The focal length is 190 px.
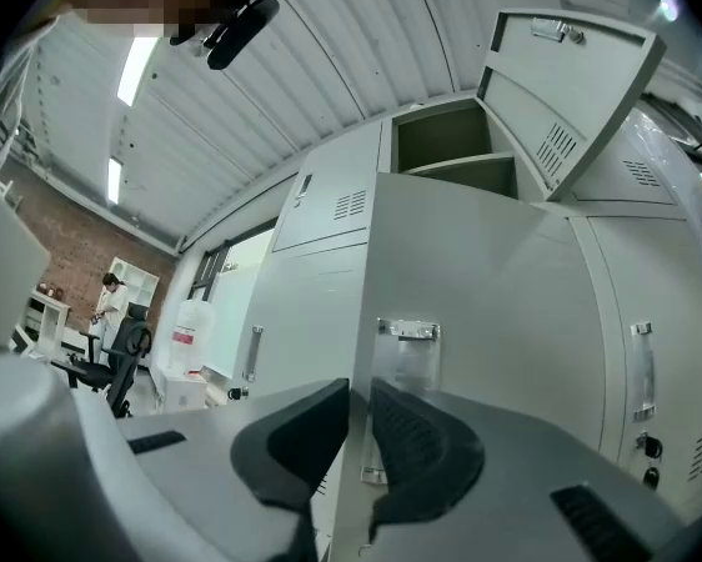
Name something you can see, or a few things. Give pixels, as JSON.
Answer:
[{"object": "small metal latch plate", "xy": [405, 330]}]

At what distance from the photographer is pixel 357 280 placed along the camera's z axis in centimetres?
28.0

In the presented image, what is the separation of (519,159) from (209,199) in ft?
11.033

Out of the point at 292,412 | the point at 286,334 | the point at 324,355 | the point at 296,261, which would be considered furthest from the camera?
the point at 296,261

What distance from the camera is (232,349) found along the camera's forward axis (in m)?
1.716

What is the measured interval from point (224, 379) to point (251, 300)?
1.941 m

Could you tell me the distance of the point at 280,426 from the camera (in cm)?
5.5

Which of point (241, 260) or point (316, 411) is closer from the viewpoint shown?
point (316, 411)

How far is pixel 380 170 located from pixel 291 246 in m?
0.253

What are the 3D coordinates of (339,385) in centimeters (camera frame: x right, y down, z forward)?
(-0.7, 5.8, 9.7)

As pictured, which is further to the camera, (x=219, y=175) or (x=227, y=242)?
(x=227, y=242)

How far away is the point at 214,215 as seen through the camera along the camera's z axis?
2543 millimetres

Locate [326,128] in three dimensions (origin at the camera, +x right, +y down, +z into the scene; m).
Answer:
(-0.231, -1.368, 1.428)

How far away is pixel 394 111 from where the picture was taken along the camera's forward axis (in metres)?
1.170

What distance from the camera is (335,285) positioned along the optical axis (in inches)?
11.78

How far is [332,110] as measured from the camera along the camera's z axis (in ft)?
4.169

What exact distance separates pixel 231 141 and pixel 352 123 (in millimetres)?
1257

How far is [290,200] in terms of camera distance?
51.2 cm
